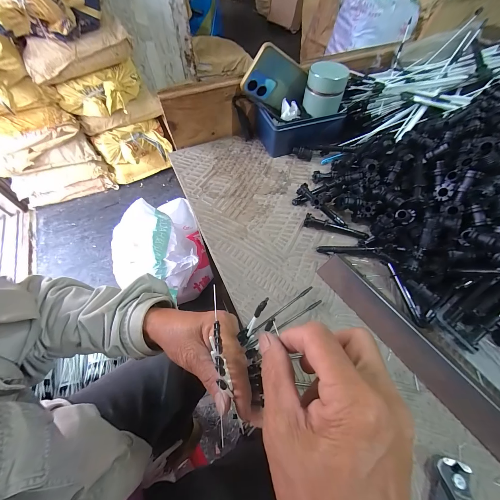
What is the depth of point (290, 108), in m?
0.41
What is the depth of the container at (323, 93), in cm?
40.6
